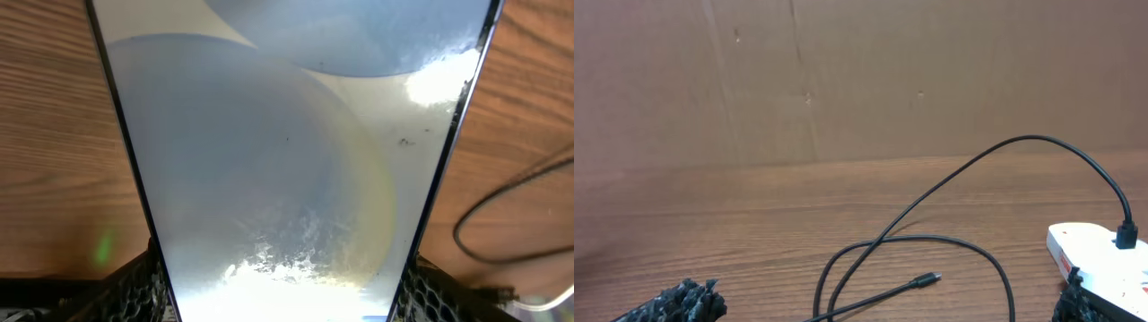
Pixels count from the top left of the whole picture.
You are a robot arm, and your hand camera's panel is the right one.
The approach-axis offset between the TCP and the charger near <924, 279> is 20.3 centimeters.
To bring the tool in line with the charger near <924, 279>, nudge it right.
